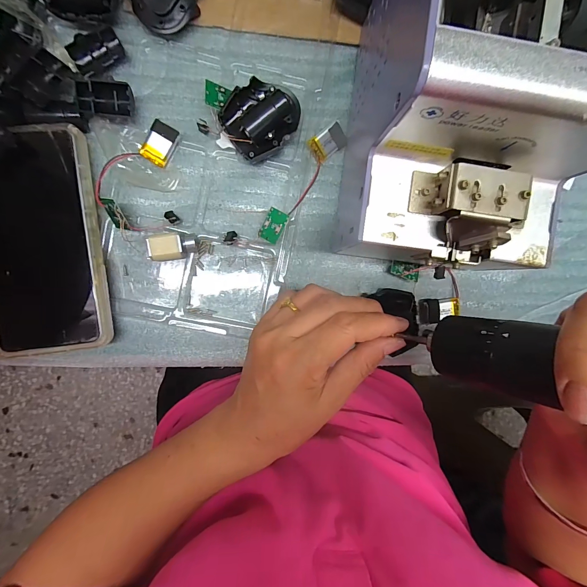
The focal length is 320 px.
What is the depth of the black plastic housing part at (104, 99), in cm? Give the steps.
Endpoints: (75, 97), (134, 99)
Real size ≈ 4.4 cm
Size in the image = sqrt((134 - 75)^2 + (99 - 97)^2) = 59 px
Depth = focal length * real size / size in the image = 320 * 4.4 / 59 = 23.9 cm
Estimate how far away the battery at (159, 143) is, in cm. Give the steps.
Endpoints: (169, 125), (150, 161)
Real size ≈ 3.2 cm
Size in the image = sqrt((169 - 150)^2 + (161 - 125)^2) = 41 px
Depth = focal length * real size / size in the image = 320 * 3.2 / 41 = 25.0 cm
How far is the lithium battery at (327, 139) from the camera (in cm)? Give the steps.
Endpoints: (311, 154), (344, 132)
Real size ≈ 3.2 cm
Size in the image = sqrt((344 - 311)^2 + (154 - 132)^2) = 40 px
Depth = focal length * real size / size in the image = 320 * 3.2 / 40 = 25.6 cm
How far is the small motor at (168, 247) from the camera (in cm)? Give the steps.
Endpoints: (147, 248), (198, 243)
Real size ≈ 4.1 cm
Size in the image = sqrt((198 - 147)^2 + (248 - 243)^2) = 51 px
Depth = focal length * real size / size in the image = 320 * 4.1 / 51 = 25.7 cm
